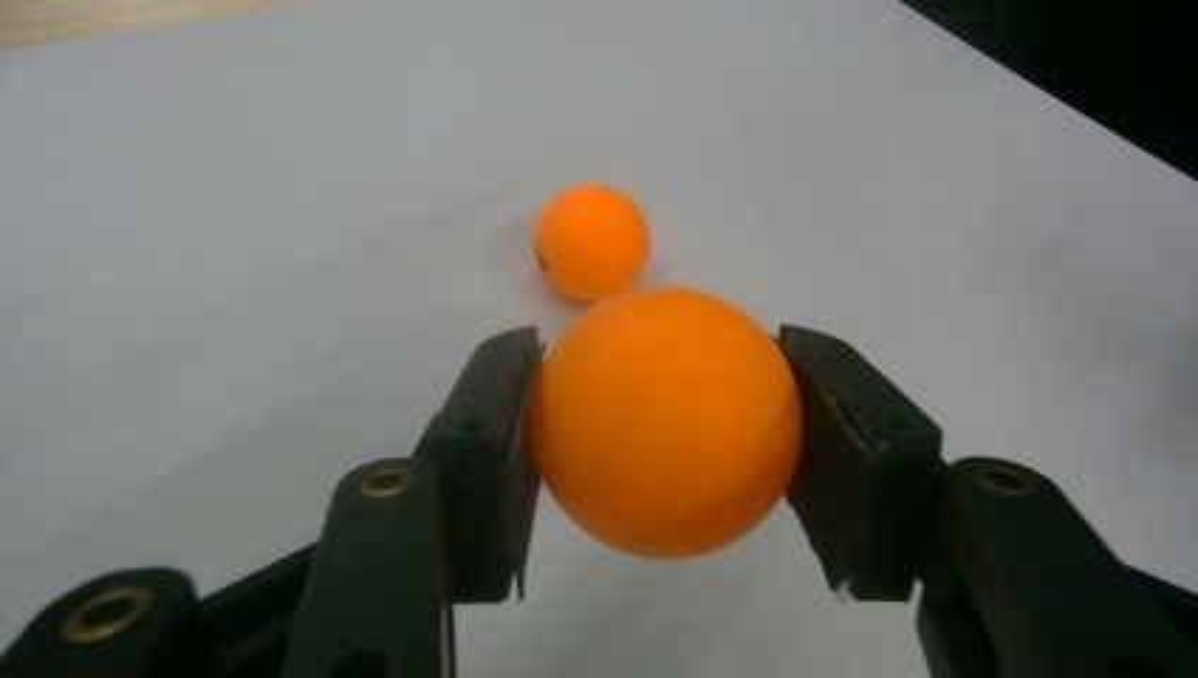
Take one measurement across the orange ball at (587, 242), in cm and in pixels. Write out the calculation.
Actual size: about 3.7 cm
Edge pixels: (538, 242), (648, 242)
Size in the image = 648 - 538 = 110 px
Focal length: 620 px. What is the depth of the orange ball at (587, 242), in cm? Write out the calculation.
Depth = focal length * actual size / size in the image = 620 * 3.7 / 110 = 20.9 cm
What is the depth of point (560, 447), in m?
0.07
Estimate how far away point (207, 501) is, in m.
0.16
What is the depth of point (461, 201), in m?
0.24
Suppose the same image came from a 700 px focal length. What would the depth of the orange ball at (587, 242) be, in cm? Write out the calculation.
Depth = focal length * actual size / size in the image = 700 * 3.7 / 110 = 23.5 cm
